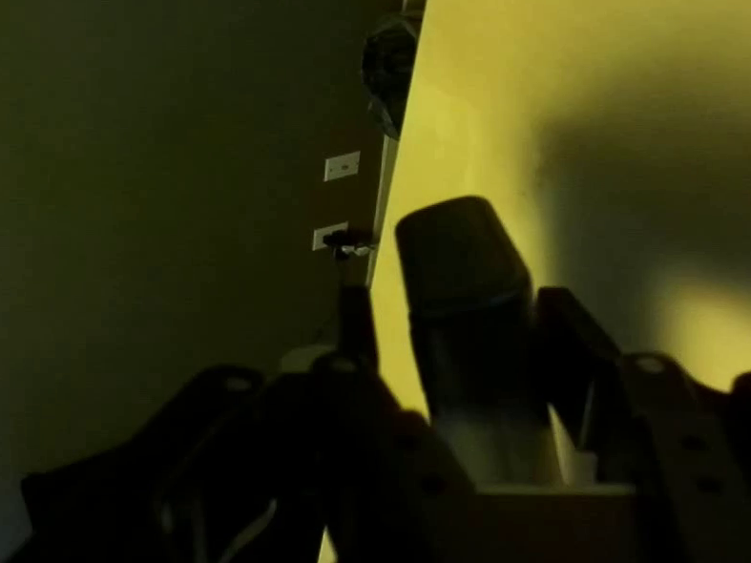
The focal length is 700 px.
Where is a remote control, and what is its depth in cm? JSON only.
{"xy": [469, 334], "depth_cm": 15.3}
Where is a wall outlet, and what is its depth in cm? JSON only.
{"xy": [330, 238], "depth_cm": 203.2}
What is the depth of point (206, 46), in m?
1.56
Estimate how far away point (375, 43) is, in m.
1.65
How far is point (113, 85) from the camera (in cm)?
150.2
